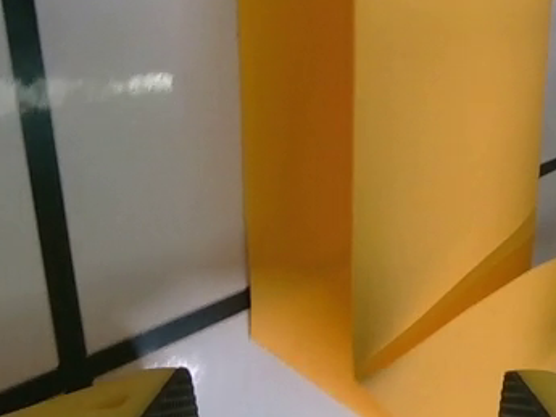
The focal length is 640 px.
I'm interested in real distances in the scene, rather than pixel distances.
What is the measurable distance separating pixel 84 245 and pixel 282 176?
31mm

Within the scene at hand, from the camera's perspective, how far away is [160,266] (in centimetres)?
9.7

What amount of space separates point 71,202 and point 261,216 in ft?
0.102

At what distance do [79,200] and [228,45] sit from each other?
1.26 inches

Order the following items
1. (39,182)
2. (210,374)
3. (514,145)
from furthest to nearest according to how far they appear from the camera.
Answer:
(514,145) > (210,374) > (39,182)

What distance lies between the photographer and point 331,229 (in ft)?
0.321

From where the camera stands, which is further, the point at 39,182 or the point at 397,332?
the point at 397,332

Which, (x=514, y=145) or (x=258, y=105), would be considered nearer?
(x=258, y=105)

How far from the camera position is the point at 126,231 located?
93 millimetres

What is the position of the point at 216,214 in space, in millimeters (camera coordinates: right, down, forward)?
(-9, 1, 103)

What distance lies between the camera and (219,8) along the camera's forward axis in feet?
0.315

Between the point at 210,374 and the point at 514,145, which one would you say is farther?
the point at 514,145

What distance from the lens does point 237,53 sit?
10.0 cm

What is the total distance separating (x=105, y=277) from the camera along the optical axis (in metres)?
0.092

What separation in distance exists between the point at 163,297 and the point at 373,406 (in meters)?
0.040

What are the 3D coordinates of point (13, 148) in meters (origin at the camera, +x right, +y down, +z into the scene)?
(-0.032, -0.007, 0.080)

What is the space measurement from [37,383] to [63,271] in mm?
15

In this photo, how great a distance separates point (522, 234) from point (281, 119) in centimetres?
8.7

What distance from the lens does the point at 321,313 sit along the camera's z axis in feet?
0.335

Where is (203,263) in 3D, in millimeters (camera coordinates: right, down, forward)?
(-11, 8, 103)

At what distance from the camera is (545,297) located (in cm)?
14.9

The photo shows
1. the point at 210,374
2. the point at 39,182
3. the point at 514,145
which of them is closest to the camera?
the point at 39,182

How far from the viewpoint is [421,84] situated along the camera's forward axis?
0.107 metres
